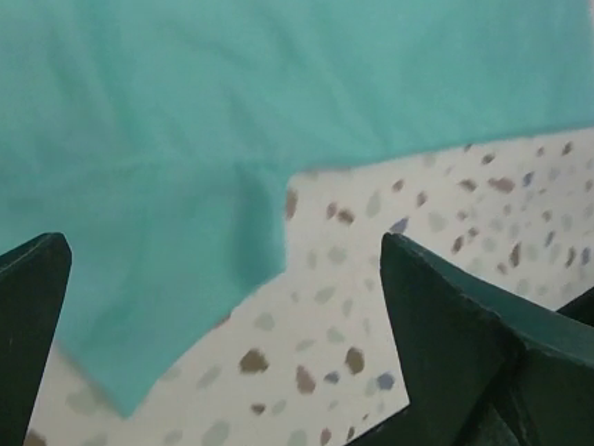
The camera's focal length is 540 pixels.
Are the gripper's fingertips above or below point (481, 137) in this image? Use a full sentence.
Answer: In the image, the gripper's fingertips are below point (481, 137).
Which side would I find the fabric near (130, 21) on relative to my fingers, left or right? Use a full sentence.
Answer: The lateral correction needed for the fabric near (130, 21) is to the left.
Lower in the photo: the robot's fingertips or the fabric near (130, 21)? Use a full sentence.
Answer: The robot's fingertips are lower in the photo.
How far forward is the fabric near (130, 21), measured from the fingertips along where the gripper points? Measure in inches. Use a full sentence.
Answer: Projected onto the approach axis, the distance from the fingertips to the fabric near (130, 21) comes to 7.1in.
